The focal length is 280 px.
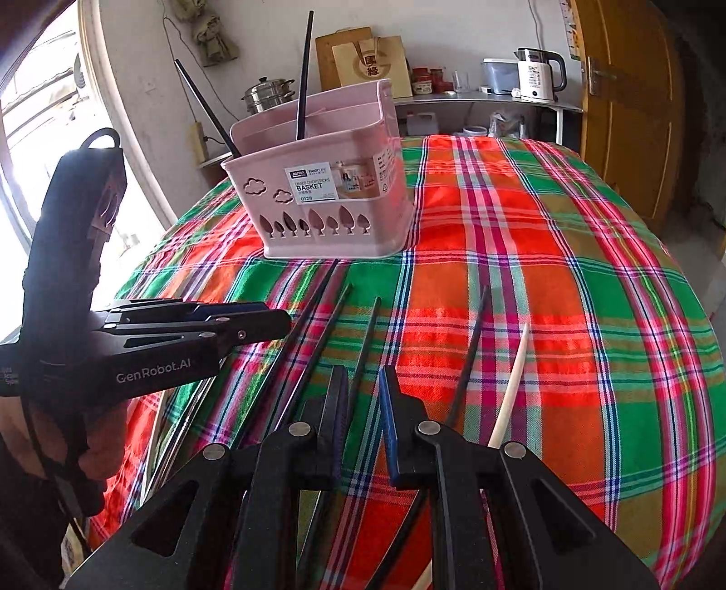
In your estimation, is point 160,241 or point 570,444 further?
point 160,241

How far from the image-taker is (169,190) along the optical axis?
1074 millimetres

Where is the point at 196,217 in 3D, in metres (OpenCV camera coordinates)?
(-0.310, -0.165, 0.444)

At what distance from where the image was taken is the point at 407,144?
1.423 feet

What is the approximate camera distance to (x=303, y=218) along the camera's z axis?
9.10 inches

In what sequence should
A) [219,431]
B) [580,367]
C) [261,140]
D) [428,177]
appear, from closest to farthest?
1. [580,367]
2. [219,431]
3. [261,140]
4. [428,177]

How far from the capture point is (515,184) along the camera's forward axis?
0.282 metres

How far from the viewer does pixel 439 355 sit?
158 millimetres

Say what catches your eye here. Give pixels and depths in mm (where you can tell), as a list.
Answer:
- wooden door (631, 100)
- paper bag (377, 64): 890 mm
- pink divided chopstick basket (327, 204): 213 mm
- steel pot (266, 93): 1025 mm
- kettle (540, 75)

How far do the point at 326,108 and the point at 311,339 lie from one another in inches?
8.68

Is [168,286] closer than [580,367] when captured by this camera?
No

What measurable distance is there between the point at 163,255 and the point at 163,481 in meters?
0.360

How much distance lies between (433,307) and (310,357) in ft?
0.288

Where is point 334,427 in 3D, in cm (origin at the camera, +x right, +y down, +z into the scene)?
(-0.8, 3.9, 8.2)

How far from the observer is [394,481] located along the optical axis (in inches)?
2.62

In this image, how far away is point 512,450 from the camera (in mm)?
65

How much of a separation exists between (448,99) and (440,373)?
3.588ft

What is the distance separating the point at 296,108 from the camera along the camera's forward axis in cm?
23.3
